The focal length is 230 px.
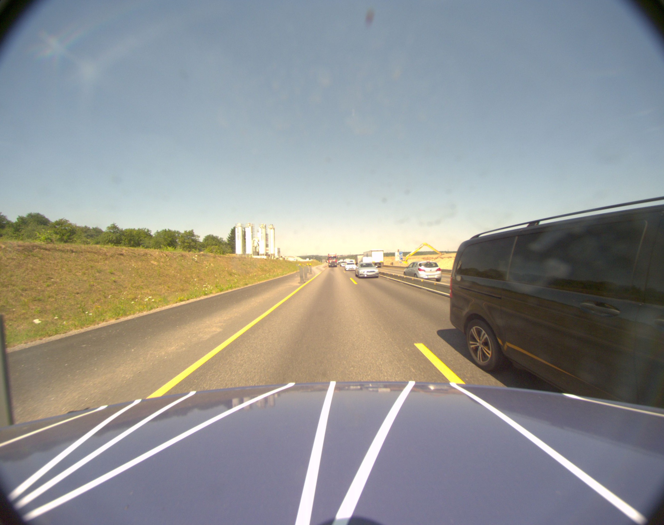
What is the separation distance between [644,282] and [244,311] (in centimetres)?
906

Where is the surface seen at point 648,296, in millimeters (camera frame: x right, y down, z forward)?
(3657, 360, 2705)

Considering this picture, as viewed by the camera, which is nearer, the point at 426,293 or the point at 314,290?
the point at 426,293

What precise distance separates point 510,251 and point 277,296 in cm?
1068

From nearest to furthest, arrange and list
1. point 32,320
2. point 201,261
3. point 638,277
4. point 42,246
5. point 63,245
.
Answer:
point 638,277 < point 32,320 < point 42,246 < point 63,245 < point 201,261

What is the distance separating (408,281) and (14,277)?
17.7 m

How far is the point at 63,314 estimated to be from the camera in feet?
28.0

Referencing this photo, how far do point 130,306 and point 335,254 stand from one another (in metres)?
60.6

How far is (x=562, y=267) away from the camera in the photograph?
214 cm

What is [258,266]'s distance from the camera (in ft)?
121

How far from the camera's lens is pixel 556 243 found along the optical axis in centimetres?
258

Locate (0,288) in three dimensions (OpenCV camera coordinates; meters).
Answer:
(-11.70, 0.81, 8.19)

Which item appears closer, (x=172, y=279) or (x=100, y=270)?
(x=100, y=270)

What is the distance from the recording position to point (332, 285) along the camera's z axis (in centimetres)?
1633

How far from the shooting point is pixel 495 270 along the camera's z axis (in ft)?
9.66

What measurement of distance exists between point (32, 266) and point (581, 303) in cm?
1676

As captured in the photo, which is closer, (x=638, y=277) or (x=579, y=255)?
(x=579, y=255)

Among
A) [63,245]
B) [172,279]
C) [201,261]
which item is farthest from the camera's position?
[201,261]

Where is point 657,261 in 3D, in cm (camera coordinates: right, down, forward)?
(282, -3, 203)

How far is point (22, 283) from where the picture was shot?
29.2ft

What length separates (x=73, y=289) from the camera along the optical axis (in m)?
10.0

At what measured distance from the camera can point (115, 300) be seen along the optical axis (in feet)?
35.7

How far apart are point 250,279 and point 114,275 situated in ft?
45.2
